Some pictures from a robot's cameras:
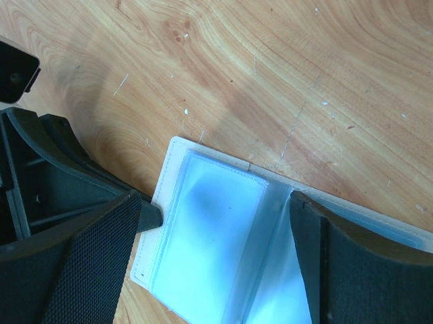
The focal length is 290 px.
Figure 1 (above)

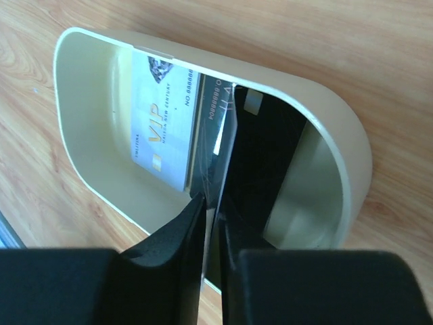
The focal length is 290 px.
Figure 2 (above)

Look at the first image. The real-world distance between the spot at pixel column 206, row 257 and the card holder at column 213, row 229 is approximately 1.7 centimetres.
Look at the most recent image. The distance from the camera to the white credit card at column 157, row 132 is 18.4 centimetres.
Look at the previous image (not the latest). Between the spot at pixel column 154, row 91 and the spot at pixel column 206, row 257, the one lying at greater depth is the spot at pixel column 154, row 91.
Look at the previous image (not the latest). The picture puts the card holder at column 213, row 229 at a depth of 16.2 centimetres.
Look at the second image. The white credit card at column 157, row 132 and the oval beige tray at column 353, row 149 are 12.1 centimetres apart.
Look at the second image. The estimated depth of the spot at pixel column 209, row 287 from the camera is 22.3 centimetres.
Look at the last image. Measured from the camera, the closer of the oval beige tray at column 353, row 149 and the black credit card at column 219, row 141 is the oval beige tray.
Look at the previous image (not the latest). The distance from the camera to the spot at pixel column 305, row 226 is 12.0 centimetres.
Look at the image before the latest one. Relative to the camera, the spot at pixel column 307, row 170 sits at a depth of 14.9 centimetres.
